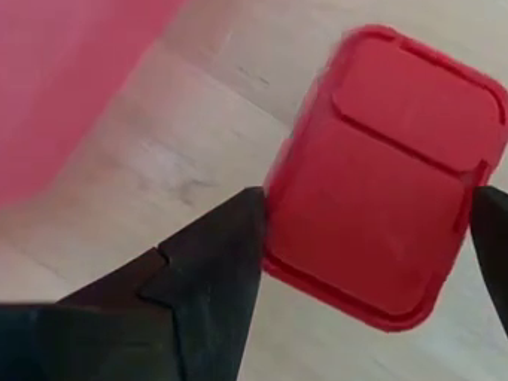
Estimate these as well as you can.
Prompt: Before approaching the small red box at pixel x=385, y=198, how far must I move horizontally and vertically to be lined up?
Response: 0.4 cm to the right; 0.1 cm up

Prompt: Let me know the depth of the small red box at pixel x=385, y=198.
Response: 11.0 cm

